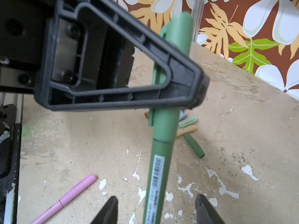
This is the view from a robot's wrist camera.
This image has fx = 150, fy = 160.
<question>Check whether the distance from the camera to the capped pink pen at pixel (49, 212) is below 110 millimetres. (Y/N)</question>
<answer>N.</answer>
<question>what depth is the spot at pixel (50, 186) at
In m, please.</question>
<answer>Looks like 0.265 metres.</answer>
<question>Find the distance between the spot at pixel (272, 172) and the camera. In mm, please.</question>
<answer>Around 281 millimetres.</answer>
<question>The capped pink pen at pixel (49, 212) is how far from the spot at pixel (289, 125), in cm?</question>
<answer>I'd say 53.1 centimetres.</answer>
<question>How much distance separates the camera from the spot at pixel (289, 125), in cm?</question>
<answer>About 36.8 centimetres from the camera.</answer>
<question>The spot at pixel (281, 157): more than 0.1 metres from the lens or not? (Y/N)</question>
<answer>Y.</answer>
